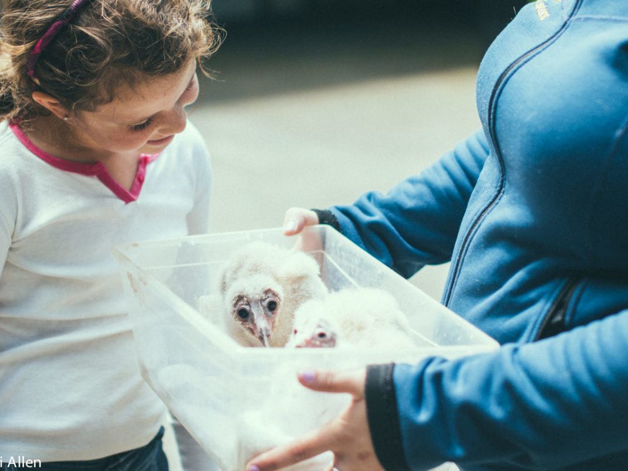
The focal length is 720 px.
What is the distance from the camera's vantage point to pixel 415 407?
713 mm

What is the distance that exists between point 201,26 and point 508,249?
1.99 feet

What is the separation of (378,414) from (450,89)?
3.95 meters

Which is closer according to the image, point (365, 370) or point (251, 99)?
point (365, 370)

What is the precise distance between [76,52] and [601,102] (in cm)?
70

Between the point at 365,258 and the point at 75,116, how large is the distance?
480 millimetres

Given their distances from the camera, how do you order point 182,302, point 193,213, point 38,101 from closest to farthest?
point 182,302 < point 38,101 < point 193,213

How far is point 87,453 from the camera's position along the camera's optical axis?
1.13 meters

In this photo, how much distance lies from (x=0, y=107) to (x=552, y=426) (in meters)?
0.91

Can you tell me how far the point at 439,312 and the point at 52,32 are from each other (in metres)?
0.66

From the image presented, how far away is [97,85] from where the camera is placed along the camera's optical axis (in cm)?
104

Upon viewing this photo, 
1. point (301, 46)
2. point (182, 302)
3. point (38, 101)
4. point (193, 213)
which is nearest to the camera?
point (182, 302)

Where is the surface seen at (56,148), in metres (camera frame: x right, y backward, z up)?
(-0.39, -1.10, 0.13)

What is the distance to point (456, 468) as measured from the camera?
934 millimetres

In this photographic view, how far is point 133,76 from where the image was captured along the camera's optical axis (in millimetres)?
1034

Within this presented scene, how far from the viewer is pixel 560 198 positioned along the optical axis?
2.55 ft

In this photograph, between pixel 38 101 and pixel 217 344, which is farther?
pixel 38 101

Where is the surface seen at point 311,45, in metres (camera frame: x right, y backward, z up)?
(-0.02, -5.32, 1.40)

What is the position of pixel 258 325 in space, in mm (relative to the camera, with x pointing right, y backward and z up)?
(-84, -1099, -136)

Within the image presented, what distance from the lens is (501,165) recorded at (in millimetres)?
886

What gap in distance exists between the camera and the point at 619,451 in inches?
30.5

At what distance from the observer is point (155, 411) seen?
1.20m

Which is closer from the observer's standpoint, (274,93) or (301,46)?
(274,93)
